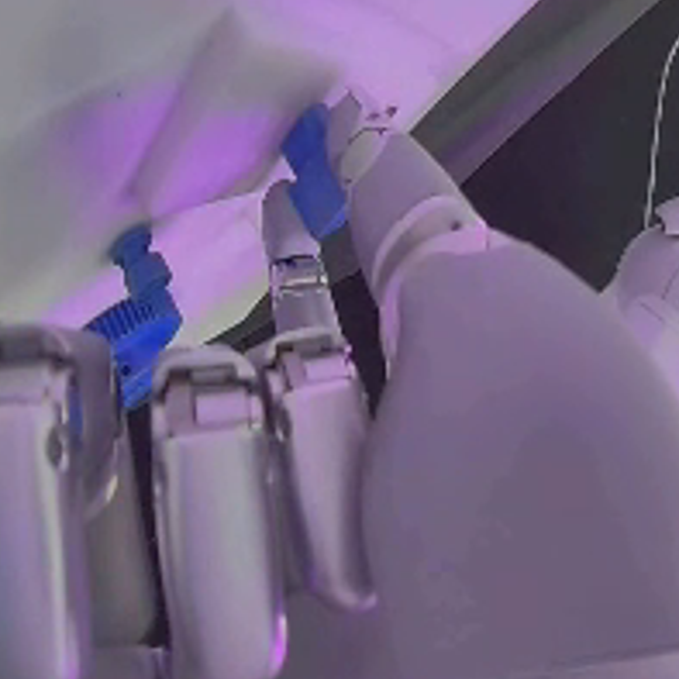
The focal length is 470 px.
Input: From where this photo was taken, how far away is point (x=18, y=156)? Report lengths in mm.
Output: Maybe 77 millimeters.
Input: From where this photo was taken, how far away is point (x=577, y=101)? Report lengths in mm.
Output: Maybe 589 millimeters.
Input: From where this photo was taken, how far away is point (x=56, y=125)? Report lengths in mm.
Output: Maybe 79 millimeters.
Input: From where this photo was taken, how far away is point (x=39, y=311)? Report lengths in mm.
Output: Maybe 128 millimeters.
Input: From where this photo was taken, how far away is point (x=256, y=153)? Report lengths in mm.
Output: Maybe 135 millimeters.
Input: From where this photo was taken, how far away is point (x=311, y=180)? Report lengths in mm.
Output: Maybe 128 millimeters.
